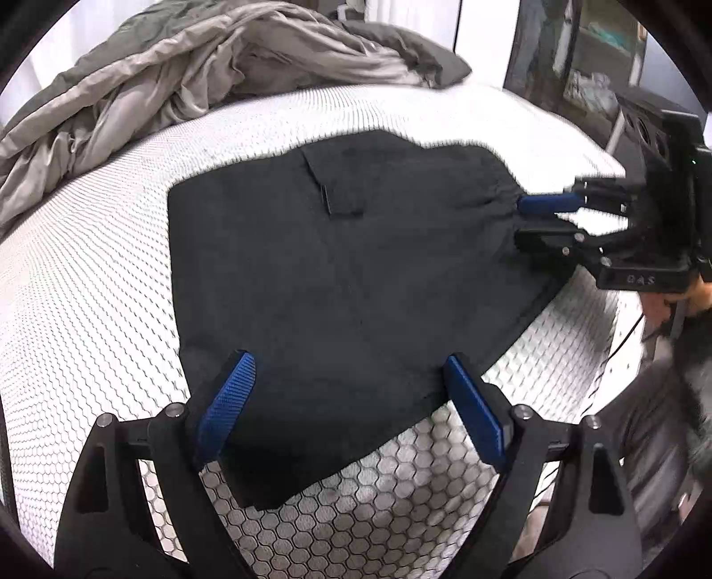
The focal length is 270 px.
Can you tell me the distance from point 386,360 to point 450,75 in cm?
93.6

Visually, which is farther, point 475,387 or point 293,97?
point 293,97

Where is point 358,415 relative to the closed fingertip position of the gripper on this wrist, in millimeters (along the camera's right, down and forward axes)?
(5, 28, -10)

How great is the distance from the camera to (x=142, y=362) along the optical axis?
156 millimetres

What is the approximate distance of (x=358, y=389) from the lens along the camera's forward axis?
4.98 inches

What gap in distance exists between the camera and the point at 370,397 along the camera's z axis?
0.408 ft

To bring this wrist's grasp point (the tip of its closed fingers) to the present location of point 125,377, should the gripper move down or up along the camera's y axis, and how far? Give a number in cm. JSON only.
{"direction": "down", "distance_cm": 3.5}

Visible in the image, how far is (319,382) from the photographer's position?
0.427ft

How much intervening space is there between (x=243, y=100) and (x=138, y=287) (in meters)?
0.67

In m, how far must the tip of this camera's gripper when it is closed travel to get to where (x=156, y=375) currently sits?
0.14

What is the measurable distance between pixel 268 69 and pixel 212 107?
18.9 cm

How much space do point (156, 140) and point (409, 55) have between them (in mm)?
797

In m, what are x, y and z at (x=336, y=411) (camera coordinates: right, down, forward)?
(-0.006, 0.061, 0.121)

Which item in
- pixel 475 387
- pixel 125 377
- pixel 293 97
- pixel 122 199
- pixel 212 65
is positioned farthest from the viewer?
pixel 293 97

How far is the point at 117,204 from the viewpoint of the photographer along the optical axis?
0.30m

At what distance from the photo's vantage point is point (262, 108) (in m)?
0.56

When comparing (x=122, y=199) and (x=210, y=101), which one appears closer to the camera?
(x=122, y=199)

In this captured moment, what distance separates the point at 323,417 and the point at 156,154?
57.4 cm

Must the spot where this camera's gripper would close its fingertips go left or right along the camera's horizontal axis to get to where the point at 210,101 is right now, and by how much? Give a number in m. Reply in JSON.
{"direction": "left", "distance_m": 0.347}

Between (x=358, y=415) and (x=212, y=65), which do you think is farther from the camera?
(x=212, y=65)

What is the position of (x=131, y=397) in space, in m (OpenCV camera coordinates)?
(-0.154, 0.081, 0.138)

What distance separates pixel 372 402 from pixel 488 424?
2.47 inches

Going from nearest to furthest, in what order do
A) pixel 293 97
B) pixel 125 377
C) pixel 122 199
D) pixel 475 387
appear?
pixel 475 387, pixel 125 377, pixel 122 199, pixel 293 97

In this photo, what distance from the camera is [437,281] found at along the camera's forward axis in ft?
0.57

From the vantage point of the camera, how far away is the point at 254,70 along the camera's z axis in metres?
0.55

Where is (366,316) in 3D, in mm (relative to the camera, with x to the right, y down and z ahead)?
(11, 19, 155)

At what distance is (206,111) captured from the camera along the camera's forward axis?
526 mm
